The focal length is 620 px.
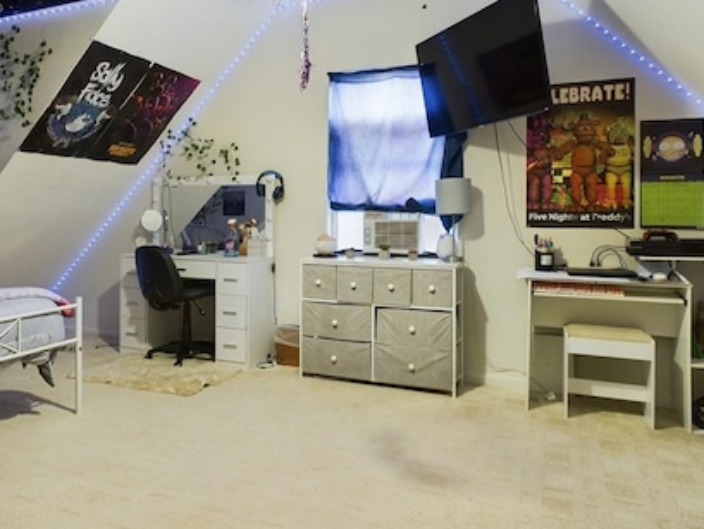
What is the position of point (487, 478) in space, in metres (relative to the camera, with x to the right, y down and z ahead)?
(0.58, 0.92, 2.87)

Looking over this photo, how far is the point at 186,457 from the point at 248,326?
5.65 ft

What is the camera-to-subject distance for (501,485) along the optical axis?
2.80 metres

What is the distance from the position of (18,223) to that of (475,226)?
338cm

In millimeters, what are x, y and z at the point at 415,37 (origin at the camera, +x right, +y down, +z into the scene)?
(448, -1622, 4390)

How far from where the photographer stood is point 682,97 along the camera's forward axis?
3861mm

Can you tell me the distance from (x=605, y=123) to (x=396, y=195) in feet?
4.60

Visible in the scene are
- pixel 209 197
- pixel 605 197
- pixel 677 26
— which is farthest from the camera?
pixel 209 197

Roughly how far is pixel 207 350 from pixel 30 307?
191 cm

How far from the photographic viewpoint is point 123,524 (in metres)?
2.27

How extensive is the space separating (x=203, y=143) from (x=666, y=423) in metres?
3.75

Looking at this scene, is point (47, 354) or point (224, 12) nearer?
point (47, 354)

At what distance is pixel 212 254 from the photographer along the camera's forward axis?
16.1 ft

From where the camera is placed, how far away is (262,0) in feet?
14.8

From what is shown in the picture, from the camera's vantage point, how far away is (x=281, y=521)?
7.80ft

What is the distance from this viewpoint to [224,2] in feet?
13.7

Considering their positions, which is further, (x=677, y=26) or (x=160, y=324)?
(x=160, y=324)

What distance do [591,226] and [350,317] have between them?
1632 mm

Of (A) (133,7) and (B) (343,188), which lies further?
(B) (343,188)

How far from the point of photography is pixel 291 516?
2.42 metres

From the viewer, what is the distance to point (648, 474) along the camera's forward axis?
299cm

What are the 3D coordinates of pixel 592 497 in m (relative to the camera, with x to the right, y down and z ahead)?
(0.96, 0.93, 2.74)

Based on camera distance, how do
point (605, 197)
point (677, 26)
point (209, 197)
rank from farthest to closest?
point (209, 197) → point (605, 197) → point (677, 26)
